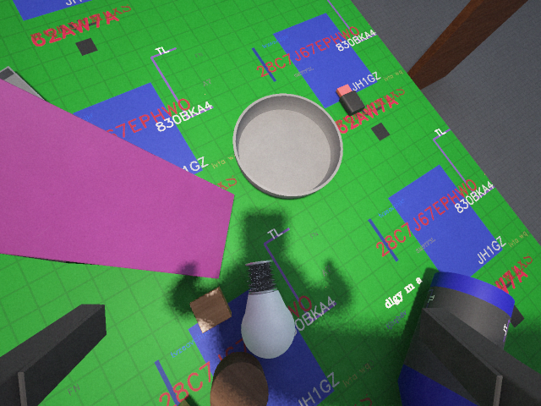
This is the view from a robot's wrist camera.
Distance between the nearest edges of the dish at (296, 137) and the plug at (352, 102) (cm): 3.8
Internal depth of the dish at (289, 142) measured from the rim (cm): 2.0
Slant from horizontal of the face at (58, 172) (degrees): 48
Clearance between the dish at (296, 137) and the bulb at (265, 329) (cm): 6.0
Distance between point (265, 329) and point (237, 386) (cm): 4.8
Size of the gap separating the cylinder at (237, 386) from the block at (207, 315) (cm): 3.0
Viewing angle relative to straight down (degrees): 16
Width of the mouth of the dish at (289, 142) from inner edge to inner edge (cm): 10.6
